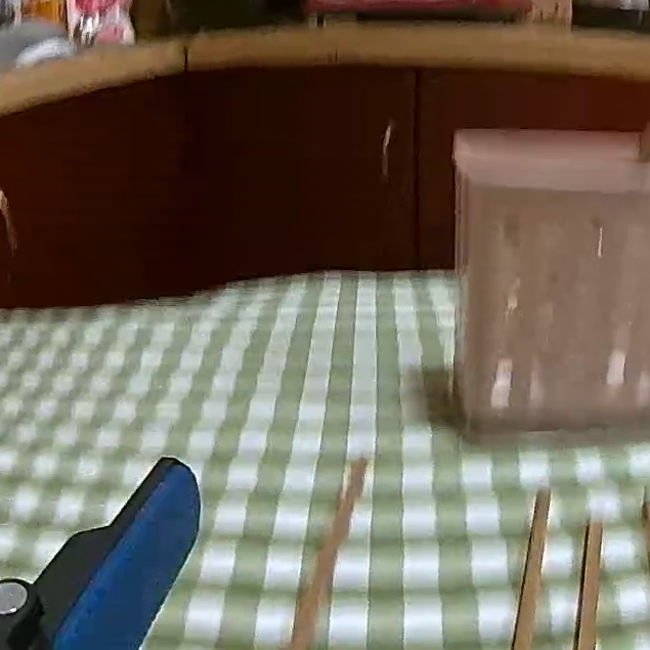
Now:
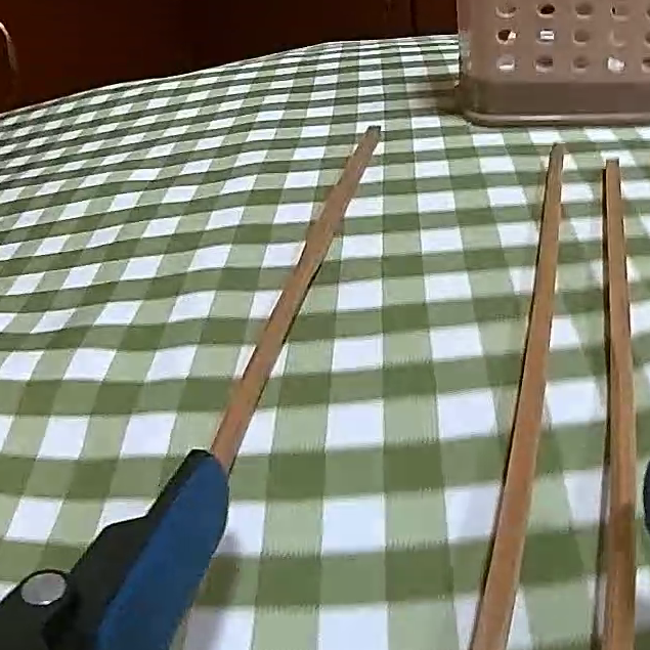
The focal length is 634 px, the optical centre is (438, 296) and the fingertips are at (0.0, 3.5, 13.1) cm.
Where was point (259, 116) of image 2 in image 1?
[259, 382]
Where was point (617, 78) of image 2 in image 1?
[611, 404]
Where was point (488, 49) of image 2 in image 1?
[484, 375]
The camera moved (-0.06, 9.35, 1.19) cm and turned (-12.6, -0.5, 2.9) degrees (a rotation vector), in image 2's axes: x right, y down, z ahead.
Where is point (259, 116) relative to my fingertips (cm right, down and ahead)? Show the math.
In image 1: (259, 382)
Lens distortion: too large to triangulate
Depth: about 34.0 cm
Right of the camera: about -10.2 cm
Down from the camera: about -10.2 cm
Offset = (right, down, depth) - fingertips = (-10.2, -10.2, 34.0) - (0.0, 3.5, 13.1) = (-10.2, -13.7, 20.9) cm
Between the fingers? no
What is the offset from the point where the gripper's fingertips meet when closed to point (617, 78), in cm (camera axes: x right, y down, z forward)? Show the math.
In image 1: (611, 404)
Lens distortion: too large to triangulate
Depth: about 30.1 cm
Right of the camera: about 9.1 cm
Down from the camera: about -11.1 cm
Offset = (right, down, depth) - fingertips = (9.1, -11.1, 30.1) - (0.0, 3.5, 13.1) = (9.1, -14.6, 17.0) cm
Between the fingers? no
